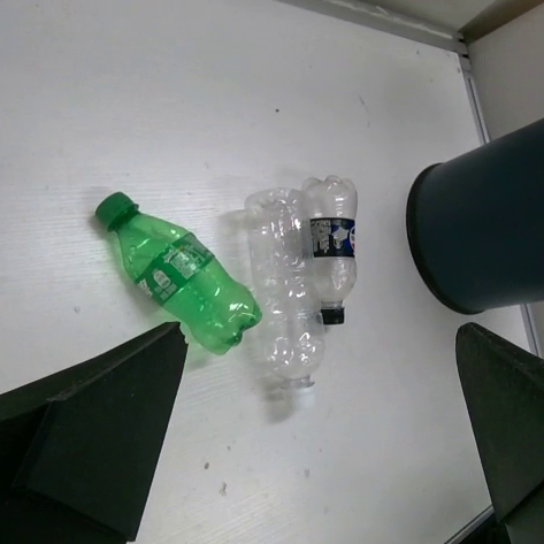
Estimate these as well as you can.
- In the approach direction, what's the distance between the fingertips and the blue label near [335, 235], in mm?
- Still 248 millimetres.
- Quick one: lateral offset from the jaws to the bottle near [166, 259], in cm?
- 12.8 centimetres left or so.
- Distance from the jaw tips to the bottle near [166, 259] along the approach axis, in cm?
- It's 15.6 centimetres.
